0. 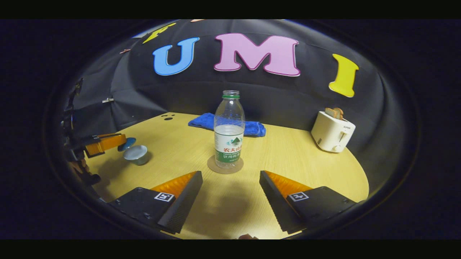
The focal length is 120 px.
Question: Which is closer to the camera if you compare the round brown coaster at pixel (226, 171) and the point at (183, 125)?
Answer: the round brown coaster at pixel (226, 171)

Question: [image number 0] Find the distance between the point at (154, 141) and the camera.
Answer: 35.9 centimetres

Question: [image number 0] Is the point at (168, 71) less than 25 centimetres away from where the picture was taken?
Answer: no

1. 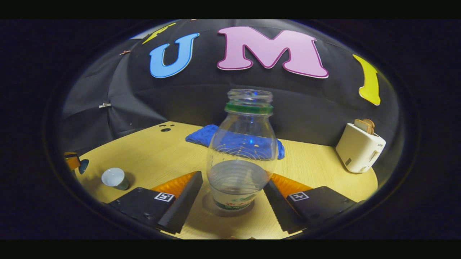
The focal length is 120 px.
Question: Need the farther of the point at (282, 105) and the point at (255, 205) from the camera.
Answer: the point at (282, 105)

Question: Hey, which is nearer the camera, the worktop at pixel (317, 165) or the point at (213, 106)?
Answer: the worktop at pixel (317, 165)

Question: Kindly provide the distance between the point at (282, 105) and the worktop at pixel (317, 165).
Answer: 25.0 centimetres

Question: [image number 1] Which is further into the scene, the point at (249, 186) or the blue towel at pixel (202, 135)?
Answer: the blue towel at pixel (202, 135)

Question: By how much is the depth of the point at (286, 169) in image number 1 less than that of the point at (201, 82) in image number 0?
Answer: 22.0 centimetres

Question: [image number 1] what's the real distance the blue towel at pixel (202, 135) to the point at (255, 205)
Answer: 29.3 centimetres

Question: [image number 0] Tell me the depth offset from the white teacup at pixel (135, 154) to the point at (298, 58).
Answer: 6.2 centimetres

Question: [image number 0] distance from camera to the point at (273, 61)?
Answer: 33.7 centimetres

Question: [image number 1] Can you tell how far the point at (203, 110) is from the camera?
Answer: 47.1 centimetres

